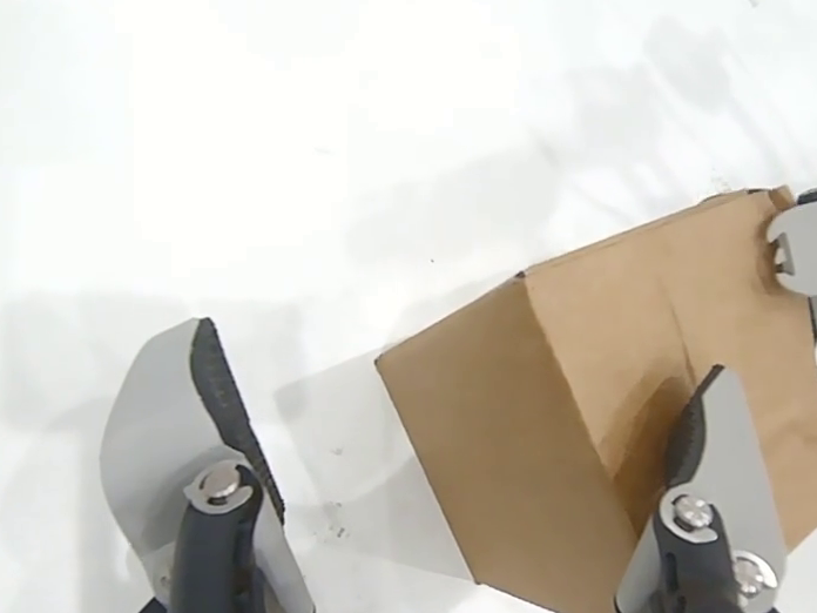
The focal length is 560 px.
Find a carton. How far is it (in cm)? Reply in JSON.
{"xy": [532, 423], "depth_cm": 11.8}
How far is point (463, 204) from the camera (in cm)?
19.5
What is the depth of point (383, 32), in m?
0.191
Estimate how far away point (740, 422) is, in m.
0.105
